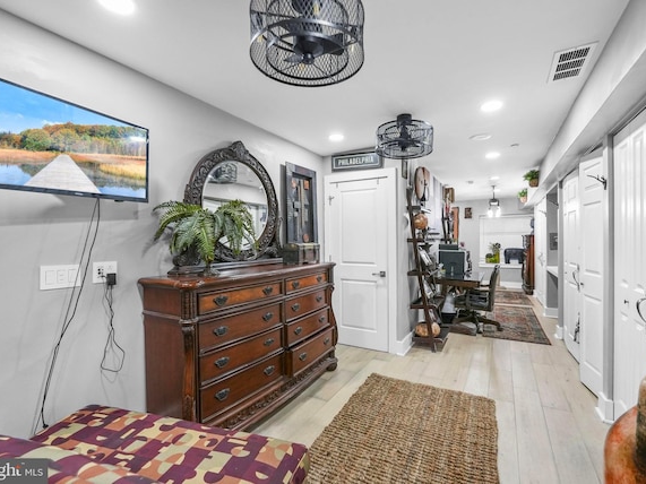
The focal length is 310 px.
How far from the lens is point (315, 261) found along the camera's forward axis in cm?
320

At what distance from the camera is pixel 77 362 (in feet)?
5.80

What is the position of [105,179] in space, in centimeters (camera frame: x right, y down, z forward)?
(-122, -35, 177)

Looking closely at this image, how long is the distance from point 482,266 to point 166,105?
8.69m

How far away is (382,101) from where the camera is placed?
2502 mm

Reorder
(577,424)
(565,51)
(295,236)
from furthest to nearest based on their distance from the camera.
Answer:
(295,236)
(577,424)
(565,51)

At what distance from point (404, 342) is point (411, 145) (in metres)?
2.23

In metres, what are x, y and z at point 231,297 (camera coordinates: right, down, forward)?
(-0.60, 0.37, 2.03)

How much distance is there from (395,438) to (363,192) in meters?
2.56

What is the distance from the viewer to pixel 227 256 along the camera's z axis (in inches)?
100

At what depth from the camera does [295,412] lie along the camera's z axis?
2427mm

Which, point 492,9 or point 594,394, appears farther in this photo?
point 594,394

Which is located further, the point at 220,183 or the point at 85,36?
the point at 220,183

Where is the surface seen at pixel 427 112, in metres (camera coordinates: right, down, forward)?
(0.93, -1.16, 2.72)

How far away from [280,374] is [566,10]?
9.33 ft

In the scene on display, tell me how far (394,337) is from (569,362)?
1.85 m

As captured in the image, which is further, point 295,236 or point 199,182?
point 295,236

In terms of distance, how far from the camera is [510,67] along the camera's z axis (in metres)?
1.99

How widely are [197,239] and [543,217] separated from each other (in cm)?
604

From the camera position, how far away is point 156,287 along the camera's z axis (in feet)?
6.42

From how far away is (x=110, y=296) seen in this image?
1.90 metres

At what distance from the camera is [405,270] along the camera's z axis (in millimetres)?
3740

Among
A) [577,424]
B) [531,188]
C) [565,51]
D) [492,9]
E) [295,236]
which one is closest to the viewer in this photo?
[492,9]
